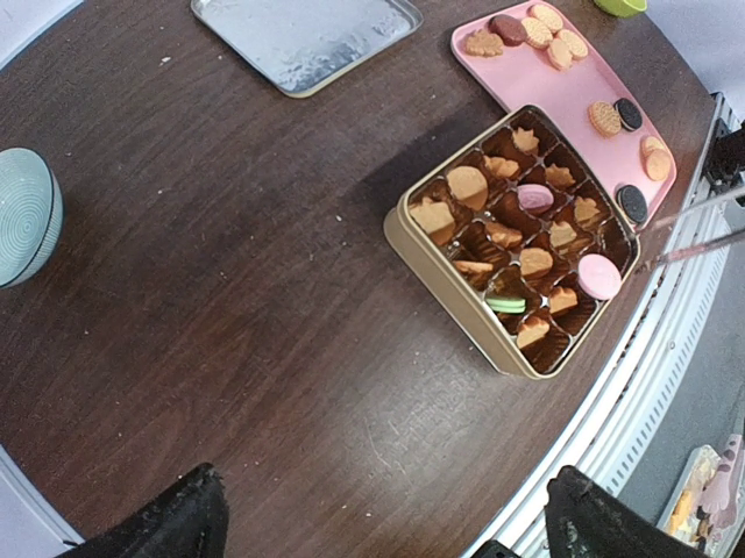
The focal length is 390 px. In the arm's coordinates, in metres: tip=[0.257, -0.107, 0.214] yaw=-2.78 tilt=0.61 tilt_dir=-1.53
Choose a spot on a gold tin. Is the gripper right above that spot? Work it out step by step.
Gold tin: at (607, 235)
Spot straight below the gripper: (328, 398)
Offset right in the picture ≈ 0.251 m
Offset up in the picture ≈ 0.140 m
Picture right, in the arm's axes = (cos(yaw), sin(yaw)) = (cos(-2.78), sin(-2.78)) = (-0.935, -0.354)
Picture up, in the arm's axes = (-sin(yaw), cos(yaw)) = (0.354, -0.935)
Move = offset right × picture right + offset up × picture up = 0.251 × (-0.935, -0.354) + 0.140 × (0.354, -0.935) = (-0.185, -0.220) m
New position = tip + move = (0.257, -0.107) + (-0.185, -0.220) = (0.072, -0.327) m
Distance to move = √((-0.185)² + (-0.220)²) = 0.287 m
Lined up (within 0.02 m)? 0.287 ≥ 0.02, so no
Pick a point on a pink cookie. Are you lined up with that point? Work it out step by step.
Pink cookie: at (598, 273)
Spot straight below the gripper: (328, 398)
Offset right in the picture ≈ 0.223 m
Offset up in the picture ≈ 0.100 m
Picture right, in the arm's axes = (cos(yaw), sin(yaw)) = (cos(-2.78), sin(-2.78)) = (-0.935, -0.354)
Picture up, in the arm's axes = (-sin(yaw), cos(yaw)) = (0.354, -0.935)
Move = offset right × picture right + offset up × picture up = 0.223 × (-0.935, -0.354) + 0.100 × (0.354, -0.935) = (-0.173, -0.172) m
New position = tip + move = (0.257, -0.107) + (-0.173, -0.172) = (0.084, -0.279) m
Distance to move = √((-0.173)² + (-0.172)²) = 0.244 m
Lined up (within 0.02 m)? 0.244 ≥ 0.02, so no
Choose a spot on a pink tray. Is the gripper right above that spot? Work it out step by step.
Pink tray: at (520, 76)
Spot straight below the gripper: (328, 398)
Offset right in the picture ≈ 0.198 m
Offset up in the picture ≈ 0.335 m
Picture right, in the arm's axes = (cos(yaw), sin(yaw)) = (cos(-2.78), sin(-2.78)) = (-0.935, -0.354)
Picture up, in the arm's axes = (-sin(yaw), cos(yaw)) = (0.354, -0.935)
Move = offset right × picture right + offset up × picture up = 0.198 × (-0.935, -0.354) + 0.335 × (0.354, -0.935) = (-0.067, -0.383) m
New position = tip + move = (0.257, -0.107) + (-0.067, -0.383) = (0.190, -0.490) m
Distance to move = √((-0.067)² + (-0.383)²) = 0.389 m
Lined up (within 0.02 m)? 0.389 ≥ 0.02, so no
